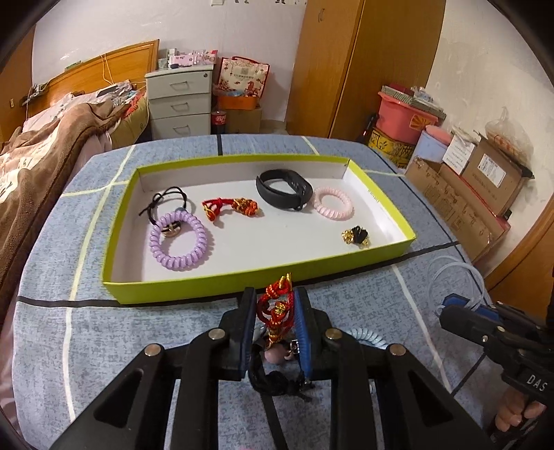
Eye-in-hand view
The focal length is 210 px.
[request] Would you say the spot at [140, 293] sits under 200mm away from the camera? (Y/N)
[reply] Y
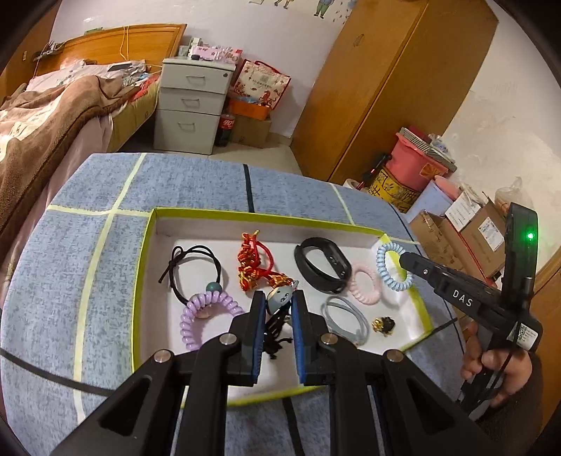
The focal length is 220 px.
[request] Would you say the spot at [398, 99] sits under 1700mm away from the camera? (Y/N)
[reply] Y
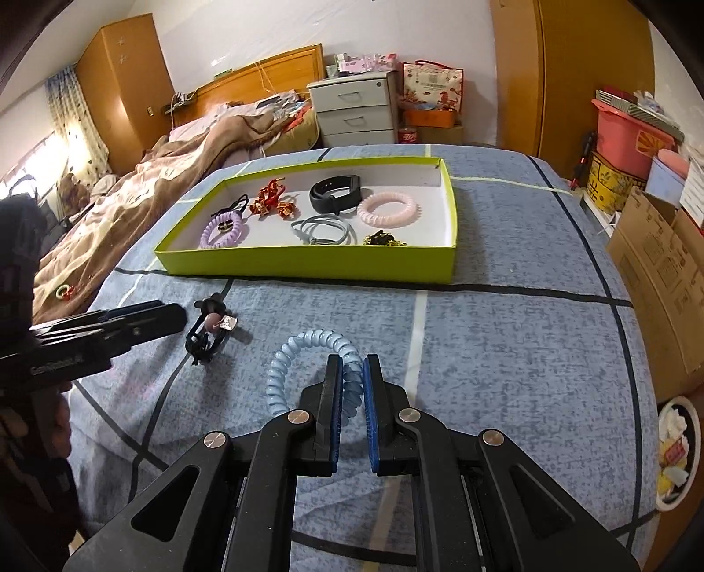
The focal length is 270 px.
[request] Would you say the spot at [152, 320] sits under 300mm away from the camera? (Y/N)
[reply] Y
